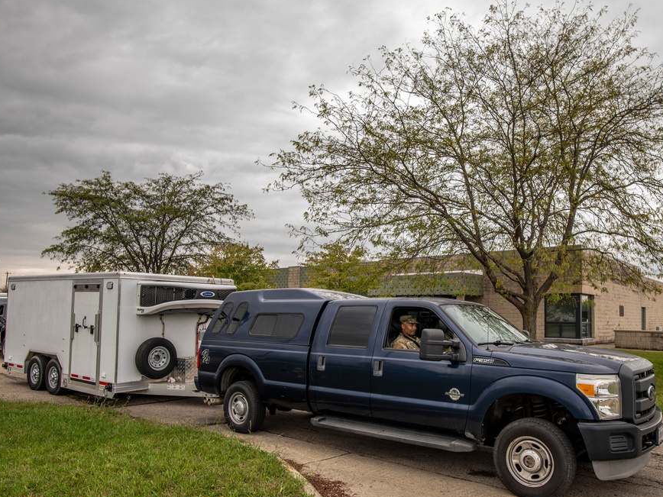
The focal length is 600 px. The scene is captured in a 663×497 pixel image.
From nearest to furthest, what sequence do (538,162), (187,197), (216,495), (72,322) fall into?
1. (216,495)
2. (72,322)
3. (538,162)
4. (187,197)

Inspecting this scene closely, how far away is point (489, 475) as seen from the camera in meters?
6.49

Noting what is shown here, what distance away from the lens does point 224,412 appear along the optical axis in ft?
28.1

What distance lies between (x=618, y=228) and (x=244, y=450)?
10534mm

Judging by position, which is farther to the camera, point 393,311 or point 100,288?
point 100,288

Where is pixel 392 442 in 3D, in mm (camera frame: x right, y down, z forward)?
(832, 2623, 8036)

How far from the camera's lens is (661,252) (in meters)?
13.1

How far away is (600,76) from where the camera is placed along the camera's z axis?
13.5 m

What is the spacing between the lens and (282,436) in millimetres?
8301

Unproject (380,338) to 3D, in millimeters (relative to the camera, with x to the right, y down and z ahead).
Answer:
(589, 1076, 7096)

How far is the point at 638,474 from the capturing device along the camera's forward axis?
6.44 m

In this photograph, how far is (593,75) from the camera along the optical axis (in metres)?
13.5

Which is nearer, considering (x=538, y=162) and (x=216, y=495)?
(x=216, y=495)

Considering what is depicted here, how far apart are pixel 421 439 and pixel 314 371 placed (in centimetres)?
177

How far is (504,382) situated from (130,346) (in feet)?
22.9

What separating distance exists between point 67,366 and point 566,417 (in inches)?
361

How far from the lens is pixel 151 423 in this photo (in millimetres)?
8443

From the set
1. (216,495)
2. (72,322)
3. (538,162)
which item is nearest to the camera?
(216,495)

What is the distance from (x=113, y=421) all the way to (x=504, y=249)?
9.84 meters

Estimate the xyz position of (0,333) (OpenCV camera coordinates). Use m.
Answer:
(-11.47, 2.94, 20.96)

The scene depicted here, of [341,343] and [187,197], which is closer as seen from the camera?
[341,343]

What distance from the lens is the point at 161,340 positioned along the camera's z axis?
1063 cm

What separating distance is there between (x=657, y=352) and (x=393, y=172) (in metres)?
15.9
